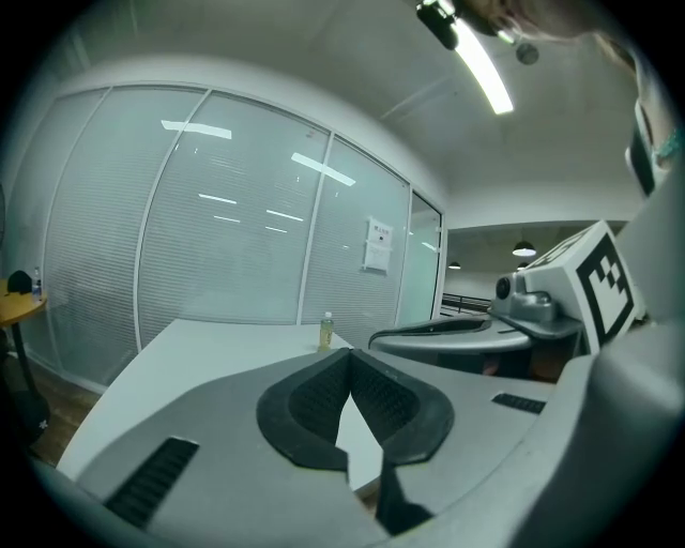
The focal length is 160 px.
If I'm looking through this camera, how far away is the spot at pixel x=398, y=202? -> 1.63 m
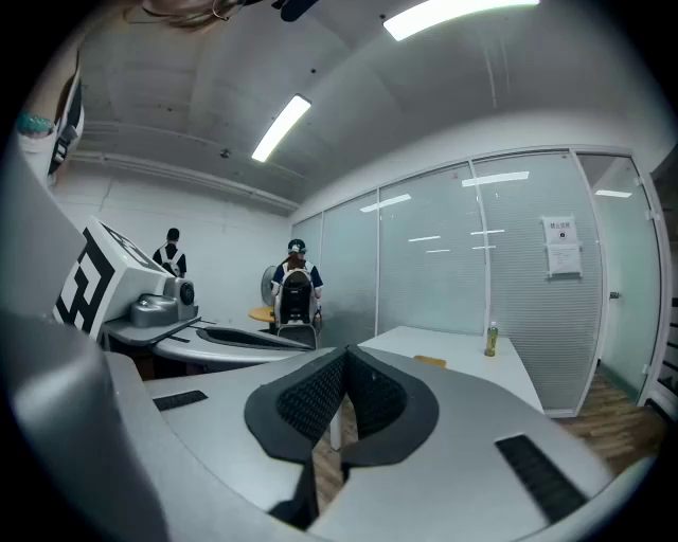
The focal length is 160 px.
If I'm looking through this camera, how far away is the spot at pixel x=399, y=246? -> 1.62 m
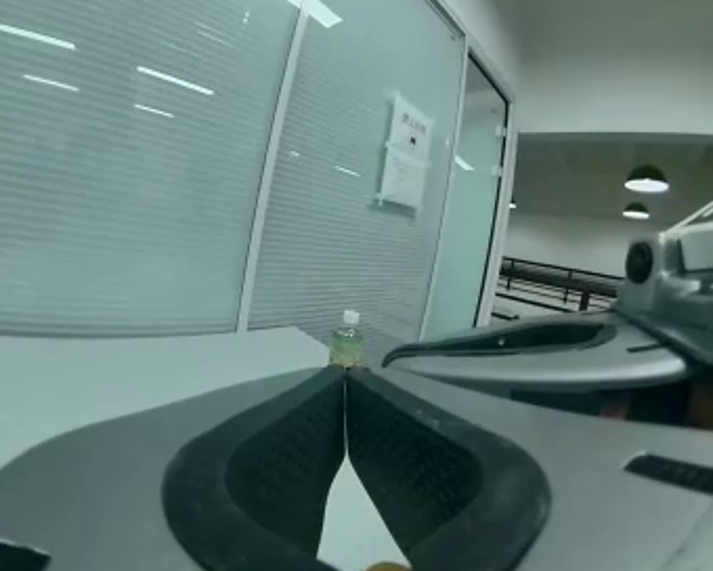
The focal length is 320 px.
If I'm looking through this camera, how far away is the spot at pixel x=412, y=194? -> 1.40 m
